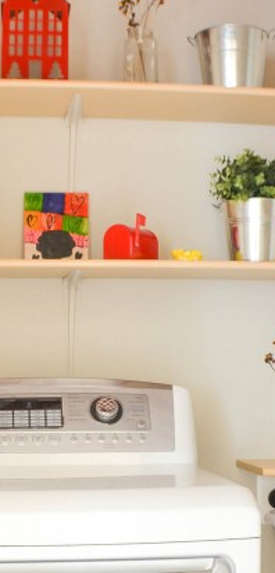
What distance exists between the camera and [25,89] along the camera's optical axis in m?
2.24

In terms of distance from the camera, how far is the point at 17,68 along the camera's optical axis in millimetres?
2396

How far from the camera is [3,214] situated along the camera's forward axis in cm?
250

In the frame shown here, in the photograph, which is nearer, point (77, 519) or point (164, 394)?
point (77, 519)

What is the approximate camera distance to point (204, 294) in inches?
101

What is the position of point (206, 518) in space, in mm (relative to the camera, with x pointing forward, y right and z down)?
(1676, 128, 432)

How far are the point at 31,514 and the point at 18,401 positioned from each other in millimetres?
507

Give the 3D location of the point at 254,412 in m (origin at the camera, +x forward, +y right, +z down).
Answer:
(2.56, 0.33, 0.36)

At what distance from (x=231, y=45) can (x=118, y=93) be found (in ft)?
1.02

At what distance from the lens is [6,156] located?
251cm

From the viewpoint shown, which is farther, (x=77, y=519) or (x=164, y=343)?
(x=164, y=343)

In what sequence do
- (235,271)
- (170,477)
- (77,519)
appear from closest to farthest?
(77,519) → (170,477) → (235,271)

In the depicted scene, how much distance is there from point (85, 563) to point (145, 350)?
953mm

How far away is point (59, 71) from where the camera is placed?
2415mm

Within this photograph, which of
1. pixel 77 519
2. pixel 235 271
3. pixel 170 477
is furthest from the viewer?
pixel 235 271

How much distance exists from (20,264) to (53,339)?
0.37 meters

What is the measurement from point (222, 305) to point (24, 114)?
2.50 feet

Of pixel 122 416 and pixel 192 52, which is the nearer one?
pixel 122 416

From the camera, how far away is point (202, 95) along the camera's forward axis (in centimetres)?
232

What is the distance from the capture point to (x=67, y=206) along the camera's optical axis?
247cm

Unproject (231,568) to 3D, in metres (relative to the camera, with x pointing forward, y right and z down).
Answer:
(1.68, 0.18, 0.53)

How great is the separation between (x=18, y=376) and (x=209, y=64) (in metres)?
0.95

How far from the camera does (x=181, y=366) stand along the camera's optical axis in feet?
8.32
